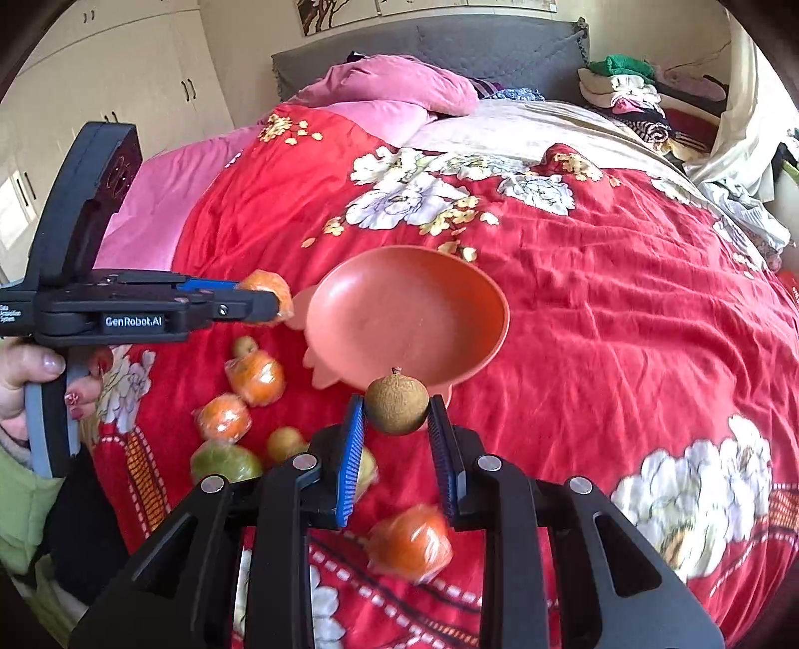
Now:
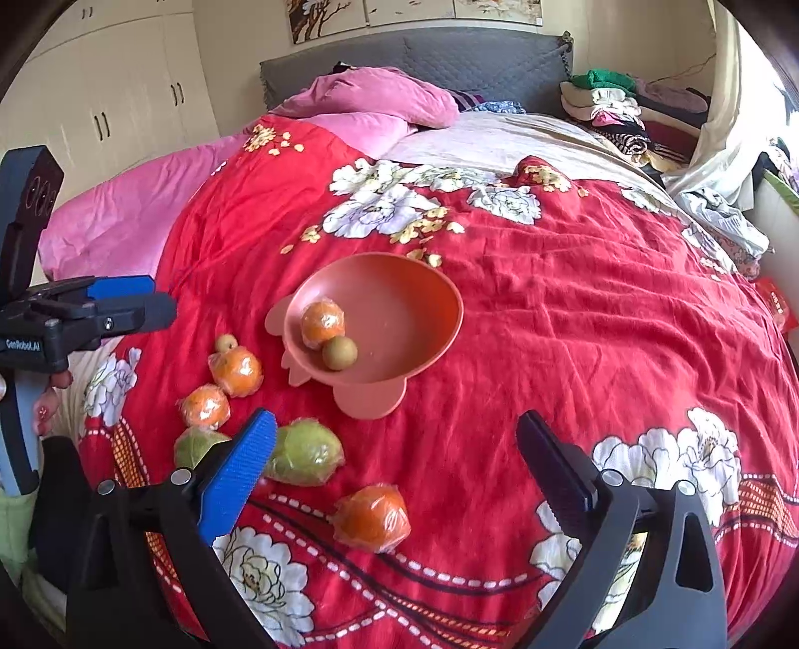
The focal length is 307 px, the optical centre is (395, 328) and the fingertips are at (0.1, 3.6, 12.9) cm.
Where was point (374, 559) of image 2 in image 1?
[412, 587]
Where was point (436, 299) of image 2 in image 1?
[476, 296]
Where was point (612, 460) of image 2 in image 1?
[660, 475]
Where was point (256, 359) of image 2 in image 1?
[278, 364]
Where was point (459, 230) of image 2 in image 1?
[493, 221]
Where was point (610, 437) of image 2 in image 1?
[658, 450]
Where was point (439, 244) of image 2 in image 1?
[473, 236]
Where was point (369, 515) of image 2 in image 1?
[410, 545]
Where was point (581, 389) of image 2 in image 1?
[629, 397]
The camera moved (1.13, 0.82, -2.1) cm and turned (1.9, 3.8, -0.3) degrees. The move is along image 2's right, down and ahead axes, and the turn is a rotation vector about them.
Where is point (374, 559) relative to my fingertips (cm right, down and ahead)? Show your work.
In image 1: (412, 587)
Lens distortion: too large to triangulate
Depth: about 13.4 cm
Right of the camera: about -1.1 cm
Down from the camera: about 12.7 cm
Offset = (right, down, depth) - fingertips = (-1.1, 12.7, 13.4) - (0.1, 3.6, 12.9) = (-1.2, 9.1, 0.5) cm
Between the fingers? no
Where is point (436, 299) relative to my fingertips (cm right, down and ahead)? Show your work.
In image 1: (476, 296)
Lens distortion: small
Without the rotation = (476, 296) rotated by (-1.9, -3.8, 0.3) degrees = (455, 307)
Disparity in x = 455 - 436 = 19 px
Pixels from centre = 455 - 395 = 60 px
Depth = (focal length * move right - pixels from centre * move ahead) / disparity = (307 * 1.13 - 60 * (-2.1)) / 19 = (346.91 - (-126)) / 19 = 472.91 / 19 = 24.9 cm
Right of the camera = (x - centre x) * depth / focal length = (436 - 395) * 24.9 / 307 = 3.3 cm
Down from the camera = (y - centre y) * depth / focal length = (299 - 328) * 24.9 / 307 = -2.4 cm
Offset = (right, down, depth) - fingertips = (3.3, -2.4, 24.9) - (0.1, 3.6, 12.9) = (3.2, -6.0, 12.0) cm
Between the fingers? no
